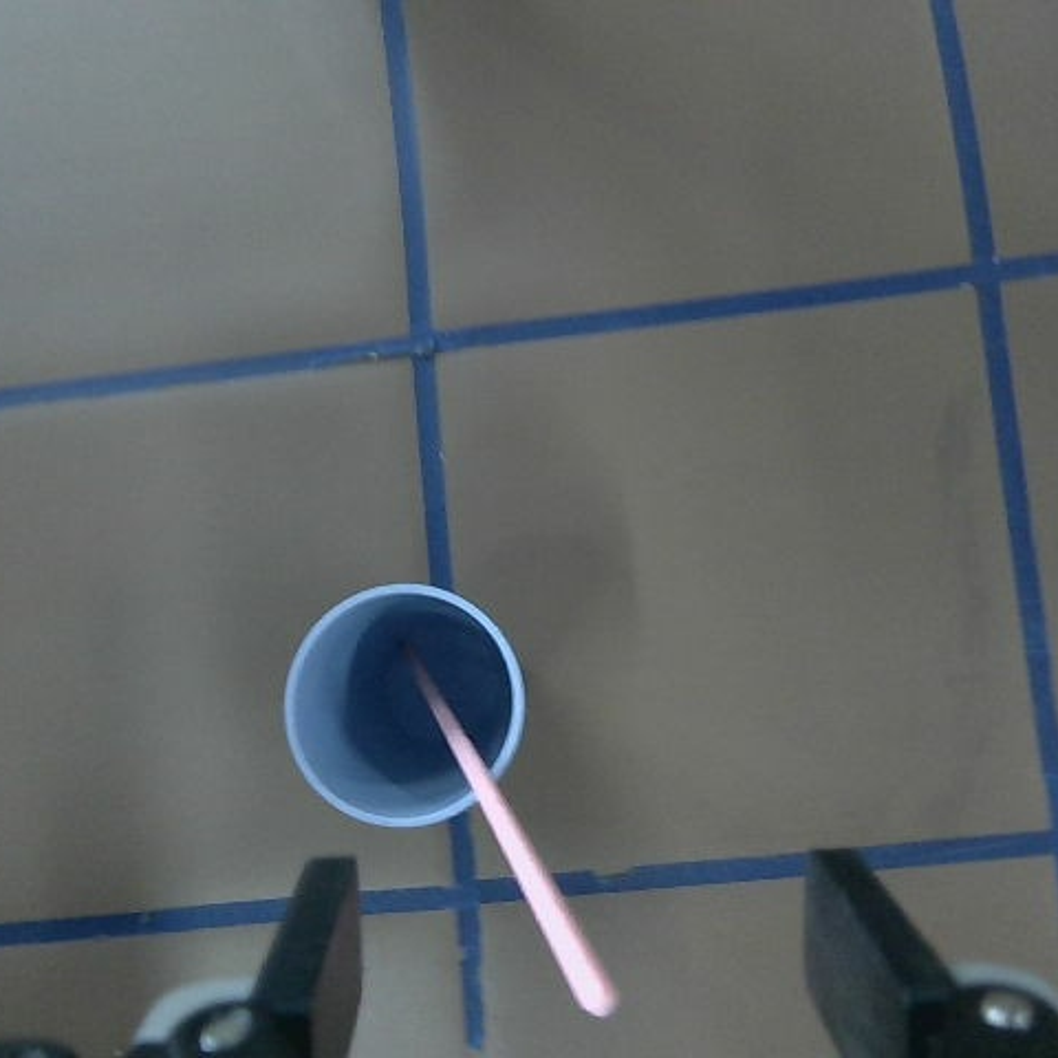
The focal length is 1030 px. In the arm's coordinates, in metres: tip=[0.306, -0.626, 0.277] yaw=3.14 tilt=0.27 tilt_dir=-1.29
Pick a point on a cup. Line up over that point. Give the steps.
Cup: at (369, 743)
Spot straight below the gripper: (585, 759)
Error right in the picture ≈ -0.084 m
Error up in the picture ≈ 0.010 m
Picture right, in the arm's axes = (cos(yaw), sin(yaw)) = (cos(3.14), sin(3.14)) = (-1.000, 0.002)
Picture up, in the arm's axes = (-sin(yaw), cos(yaw)) = (-0.002, -1.000)
Move = error right × picture right + error up × picture up = -0.084 × (-1.000, 0.002) + 0.010 × (-0.002, -1.000) = (0.084, -0.010) m
Goal = tip + move = (0.306, -0.626) + (0.084, -0.010) = (0.390, -0.636) m
Distance to move = √(0.084² + (-0.010)²) = 0.085 m
Lined up before the move (within 0.02 m)? 0.085 ≥ 0.02, so no
